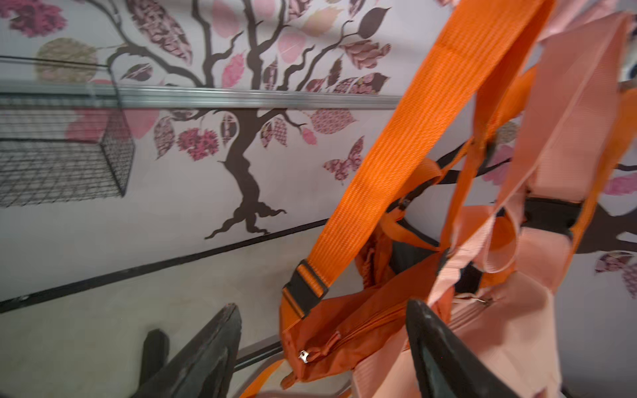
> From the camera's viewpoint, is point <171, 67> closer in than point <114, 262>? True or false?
true
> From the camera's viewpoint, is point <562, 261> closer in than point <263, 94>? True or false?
true
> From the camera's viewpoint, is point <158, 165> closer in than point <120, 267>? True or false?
true
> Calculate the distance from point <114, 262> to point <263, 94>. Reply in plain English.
The vector from point <114, 262> to point <263, 94> has a length of 539 mm.
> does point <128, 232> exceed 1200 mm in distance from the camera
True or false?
false
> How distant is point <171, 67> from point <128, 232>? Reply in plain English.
A string stretched from point <128, 232> to point <171, 67> would measure 383 mm.
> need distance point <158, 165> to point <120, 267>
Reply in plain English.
Measured point to point, point <158, 165> and point <120, 267> are 295 mm apart.
